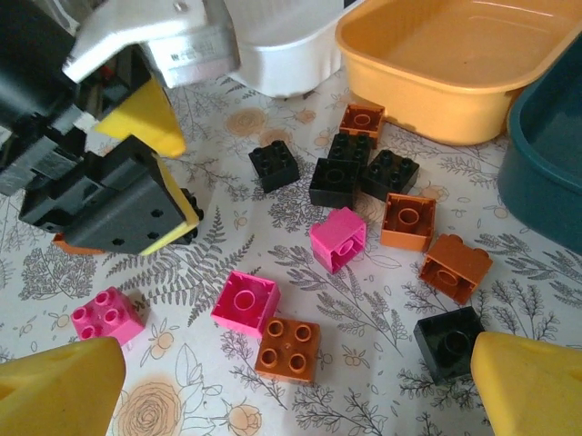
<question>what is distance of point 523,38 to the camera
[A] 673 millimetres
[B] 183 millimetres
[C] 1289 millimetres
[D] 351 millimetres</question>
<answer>D</answer>
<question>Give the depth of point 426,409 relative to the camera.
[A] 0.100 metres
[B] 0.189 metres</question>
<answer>B</answer>
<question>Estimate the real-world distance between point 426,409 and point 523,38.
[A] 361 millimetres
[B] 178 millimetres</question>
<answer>A</answer>
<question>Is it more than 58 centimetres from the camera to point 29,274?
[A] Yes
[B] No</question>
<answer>B</answer>
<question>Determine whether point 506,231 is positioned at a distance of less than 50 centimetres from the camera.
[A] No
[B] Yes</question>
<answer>B</answer>
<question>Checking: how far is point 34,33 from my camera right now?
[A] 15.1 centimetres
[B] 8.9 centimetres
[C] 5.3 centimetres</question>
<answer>A</answer>
